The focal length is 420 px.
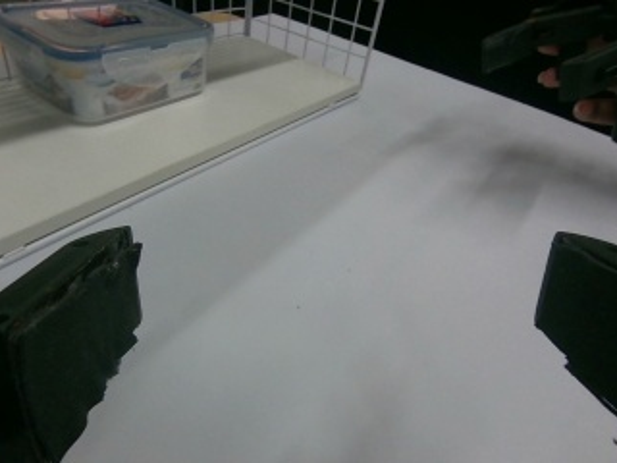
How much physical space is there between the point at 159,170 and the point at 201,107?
93mm

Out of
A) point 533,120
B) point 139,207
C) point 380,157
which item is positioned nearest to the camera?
point 139,207

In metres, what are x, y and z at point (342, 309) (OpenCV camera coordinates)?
(0.017, 0.039, 0.207)

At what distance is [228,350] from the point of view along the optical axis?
178mm

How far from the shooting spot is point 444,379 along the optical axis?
0.186 metres

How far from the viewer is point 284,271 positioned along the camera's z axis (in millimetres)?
221

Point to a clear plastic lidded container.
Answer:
(103,53)

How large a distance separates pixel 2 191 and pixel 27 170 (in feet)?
0.069

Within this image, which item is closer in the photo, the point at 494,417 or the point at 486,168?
the point at 494,417

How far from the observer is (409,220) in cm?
27.6

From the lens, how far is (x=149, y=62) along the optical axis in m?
0.271

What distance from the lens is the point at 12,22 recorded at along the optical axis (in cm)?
25.0

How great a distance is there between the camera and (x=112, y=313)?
77 mm

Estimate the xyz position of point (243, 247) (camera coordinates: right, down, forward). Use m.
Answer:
(-0.035, 0.009, 0.229)

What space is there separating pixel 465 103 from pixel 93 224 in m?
0.408

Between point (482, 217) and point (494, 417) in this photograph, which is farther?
point (482, 217)

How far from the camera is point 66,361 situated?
64mm

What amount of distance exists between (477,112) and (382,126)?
0.137 meters
